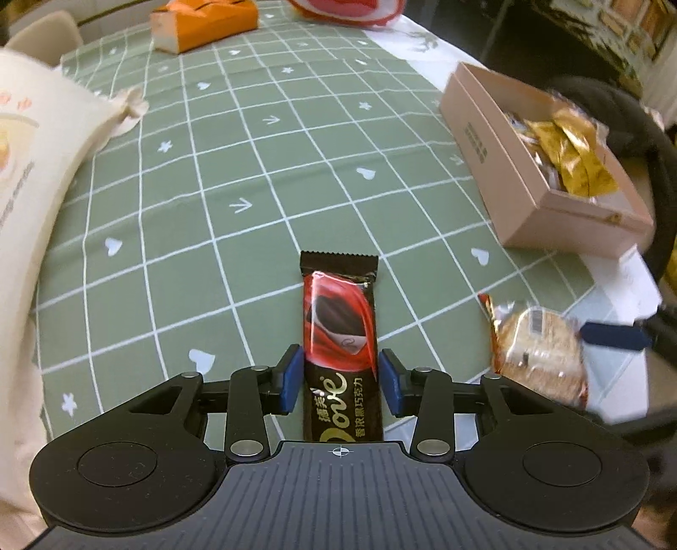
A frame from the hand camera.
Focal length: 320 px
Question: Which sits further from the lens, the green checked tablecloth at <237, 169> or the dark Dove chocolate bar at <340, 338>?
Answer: the green checked tablecloth

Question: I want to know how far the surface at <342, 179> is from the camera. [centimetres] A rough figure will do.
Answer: 23 centimetres

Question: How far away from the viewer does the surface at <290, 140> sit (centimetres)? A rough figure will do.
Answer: 25 centimetres

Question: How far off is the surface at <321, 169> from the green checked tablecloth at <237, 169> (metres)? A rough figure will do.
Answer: 0.07 metres

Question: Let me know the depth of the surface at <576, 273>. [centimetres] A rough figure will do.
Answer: 23 centimetres

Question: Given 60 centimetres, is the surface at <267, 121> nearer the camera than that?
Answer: yes

